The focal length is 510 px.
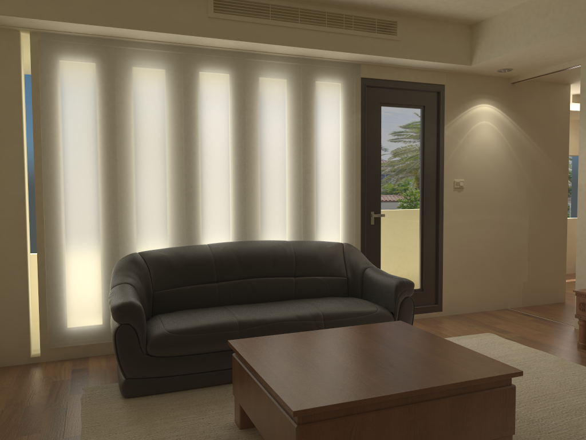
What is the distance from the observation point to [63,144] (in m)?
4.02

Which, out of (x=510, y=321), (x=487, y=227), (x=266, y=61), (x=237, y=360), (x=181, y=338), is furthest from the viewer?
(x=487, y=227)

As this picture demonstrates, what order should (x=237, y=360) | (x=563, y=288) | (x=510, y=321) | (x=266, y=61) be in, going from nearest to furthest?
(x=237, y=360) → (x=266, y=61) → (x=510, y=321) → (x=563, y=288)

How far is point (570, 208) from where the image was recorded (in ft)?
53.1

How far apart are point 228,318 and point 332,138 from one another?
7.00ft

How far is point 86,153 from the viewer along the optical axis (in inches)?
161

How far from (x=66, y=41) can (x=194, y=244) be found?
192cm

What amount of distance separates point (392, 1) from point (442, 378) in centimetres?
336

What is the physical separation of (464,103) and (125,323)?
4129 millimetres

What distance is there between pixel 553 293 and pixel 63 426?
544cm

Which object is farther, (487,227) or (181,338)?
(487,227)

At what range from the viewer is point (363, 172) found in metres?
5.05

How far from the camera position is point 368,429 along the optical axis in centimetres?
216

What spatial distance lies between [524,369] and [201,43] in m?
3.66

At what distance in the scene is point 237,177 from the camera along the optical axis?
14.9ft

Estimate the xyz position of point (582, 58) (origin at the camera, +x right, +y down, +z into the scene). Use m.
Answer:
(2.75, -1.53, 4.82)

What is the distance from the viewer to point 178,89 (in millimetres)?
4327

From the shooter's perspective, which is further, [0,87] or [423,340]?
[0,87]

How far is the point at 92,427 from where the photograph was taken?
2919 millimetres

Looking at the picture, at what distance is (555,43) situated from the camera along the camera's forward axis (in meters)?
4.33

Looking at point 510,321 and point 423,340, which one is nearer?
point 423,340

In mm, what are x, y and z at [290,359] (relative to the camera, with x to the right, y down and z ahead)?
(-10, 721, 2626)

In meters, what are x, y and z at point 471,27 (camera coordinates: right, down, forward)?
(1.79, -1.93, 5.07)
